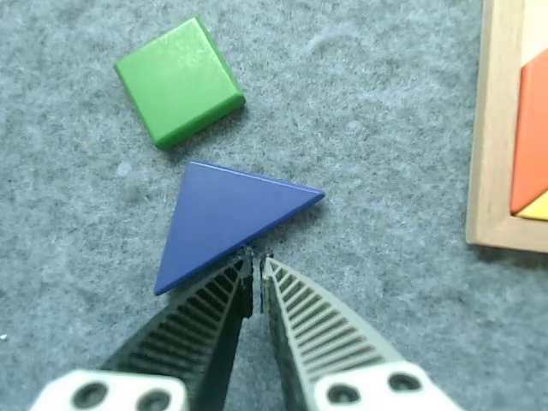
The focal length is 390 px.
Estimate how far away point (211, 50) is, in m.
0.14
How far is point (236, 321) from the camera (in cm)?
10.9
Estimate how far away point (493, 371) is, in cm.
12.4
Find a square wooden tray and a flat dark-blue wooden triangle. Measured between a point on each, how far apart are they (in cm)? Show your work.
Square wooden tray: pixel (494, 128), depth ≈ 12.3 cm
Flat dark-blue wooden triangle: pixel (224, 218), depth ≈ 12.7 cm
Offset in the image plane ≈ 9.1 cm
Depth offset = 12.7 - 12.3 = 0.4 cm
Total distance = √(offset in the image plane² + depth offset²) = √(9.1² + 0.4²) = 9.1 cm
